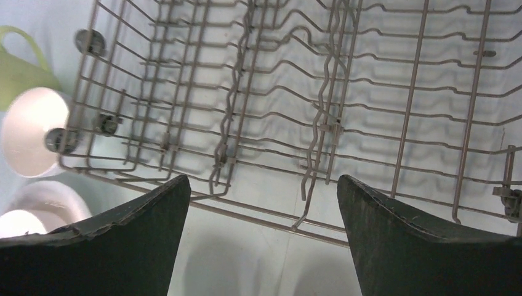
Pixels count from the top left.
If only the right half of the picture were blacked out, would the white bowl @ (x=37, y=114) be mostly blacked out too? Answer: No
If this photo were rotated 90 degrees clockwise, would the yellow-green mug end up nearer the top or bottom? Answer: Top
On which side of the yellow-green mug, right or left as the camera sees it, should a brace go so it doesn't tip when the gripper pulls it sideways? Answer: Right
